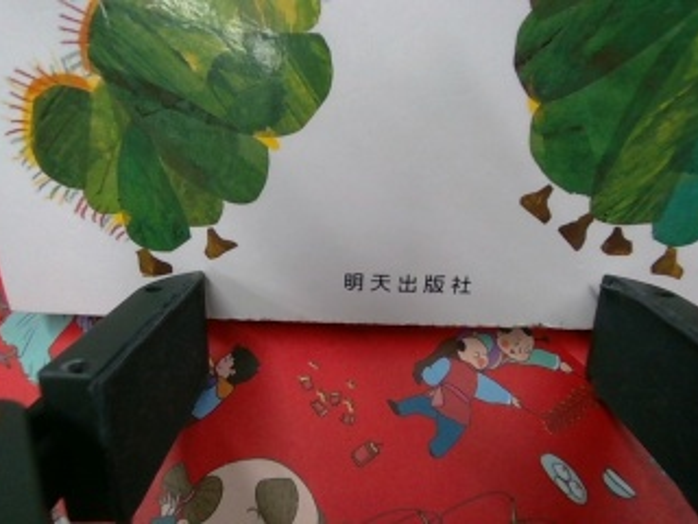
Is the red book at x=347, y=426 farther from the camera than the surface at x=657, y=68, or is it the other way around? the red book at x=347, y=426
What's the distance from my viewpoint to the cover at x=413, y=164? ~7.8 cm
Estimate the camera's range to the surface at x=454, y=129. ~7.6 cm
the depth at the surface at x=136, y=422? ~6.4 cm
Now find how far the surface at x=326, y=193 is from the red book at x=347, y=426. ~4.6 cm
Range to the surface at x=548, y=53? ~7.2 cm
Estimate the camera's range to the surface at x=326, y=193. ~8.0 cm
